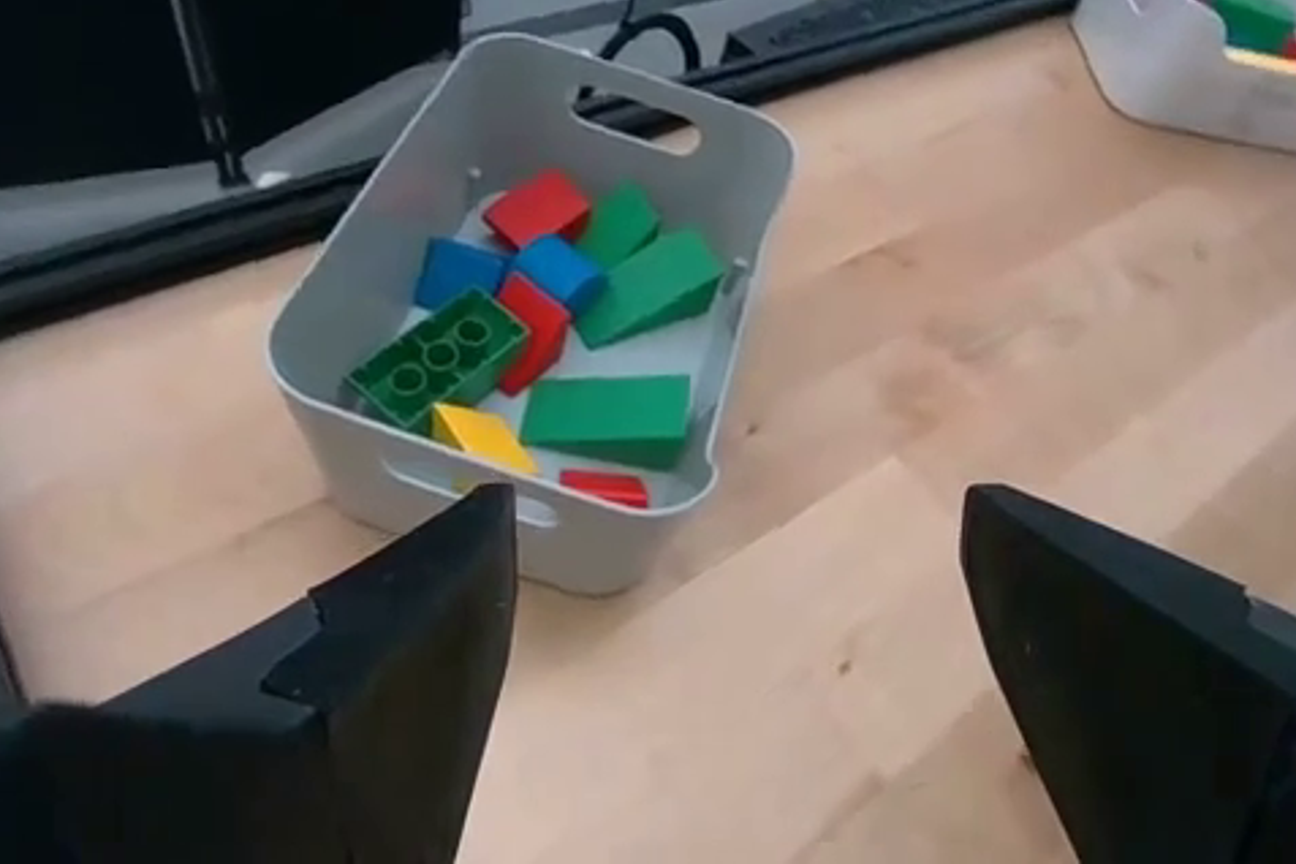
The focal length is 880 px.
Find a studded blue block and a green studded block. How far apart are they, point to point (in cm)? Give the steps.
Studded blue block: pixel (552, 264), depth ≈ 36.9 cm
Green studded block: pixel (444, 362), depth ≈ 33.8 cm
Gap in the image plane ≈ 5.7 cm
Depth gap = 36.9 − 33.8 = 3.1 cm
Straight-line distance = √(gap in the image plane² + depth gap²) = √(5.7² + 3.1²) = 6.5 cm
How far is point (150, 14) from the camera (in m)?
1.259
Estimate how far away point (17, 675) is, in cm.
26.3
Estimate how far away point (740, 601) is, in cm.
32.5
